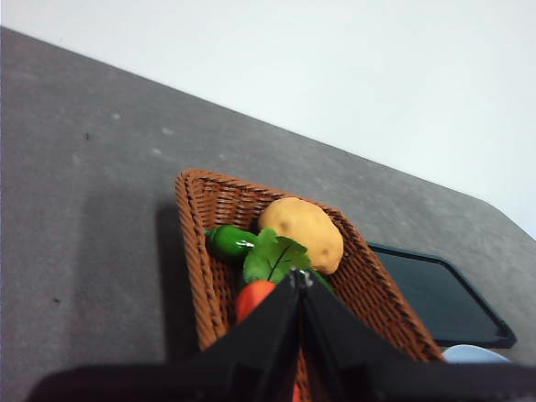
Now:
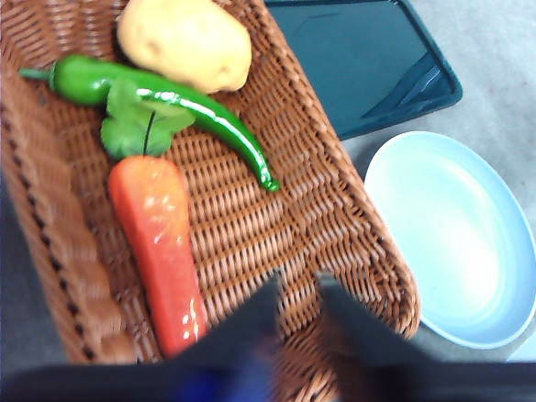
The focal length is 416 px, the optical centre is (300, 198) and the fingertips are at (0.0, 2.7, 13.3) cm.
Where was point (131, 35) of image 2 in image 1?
[270, 217]
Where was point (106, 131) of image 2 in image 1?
[246, 264]
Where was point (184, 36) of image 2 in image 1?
[304, 222]
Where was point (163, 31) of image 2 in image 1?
[292, 217]
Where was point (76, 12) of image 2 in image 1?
[234, 205]
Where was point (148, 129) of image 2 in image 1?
[273, 268]
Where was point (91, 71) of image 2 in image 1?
[239, 234]
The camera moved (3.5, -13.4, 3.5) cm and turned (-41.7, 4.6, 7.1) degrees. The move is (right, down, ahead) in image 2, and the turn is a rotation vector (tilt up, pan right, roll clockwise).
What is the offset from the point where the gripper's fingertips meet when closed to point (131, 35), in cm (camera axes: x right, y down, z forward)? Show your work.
Same point in image 1: (270, 217)
Lens distortion: small
Without the rotation = (270, 217) rotated by (41.7, -4.6, -7.1) degrees = (201, -133)
Shift in y = -133 - 35 = -168 px
Pixels from centre = -133 - 198 = -331 px
Depth = (focal length * move down - pixels from centre * move ahead) / shift = (416 * (-13.4) - (-331) * 3.5) / (-168) = (-5574.4 - (-1158.5)) / (-168) = -4415.9 / (-168) = 26.3 cm
Right of the camera = (x - centre x) * depth / focal length = (131 - 300) * 26.3 / 416 = -10.7 cm
Down from the camera = (y - centre y) * depth / focal length = (35 - 198) * 26.3 / 416 = -10.3 cm
Offset = (right, down, depth) - fingertips = (-10.7, -10.3, 26.3) - (0.0, 2.7, 13.3) = (-10.7, -13.0, 13.0) cm
Would closing now pinch that exact spot? no
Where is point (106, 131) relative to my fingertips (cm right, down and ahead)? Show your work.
Same point in image 1: (246, 264)
Lens distortion: small
Without the rotation = (246, 264) rotated by (41.7, -4.6, -7.1) degrees = (186, -59)
Shift in y = -59 - 131 = -190 px
Pixels from centre = -59 - 198 = -257 px
Depth = (focal length * move down - pixels from centre * move ahead) / shift = (416 * (-13.4) - (-257) * 3.5) / (-190) = (-5574.4 - (-899.5)) / (-190) = -4674.9 / (-190) = 24.6 cm
Right of the camera = (x - centre x) * depth / focal length = (106 - 300) * 24.6 / 416 = -11.5 cm
Down from the camera = (y - centre y) * depth / focal length = (131 - 198) * 24.6 / 416 = -4.0 cm
Offset = (right, down, depth) - fingertips = (-11.5, -4.0, 24.6) - (0.0, 2.7, 13.3) = (-11.5, -6.7, 11.3) cm
Would closing now pinch that exact spot? no
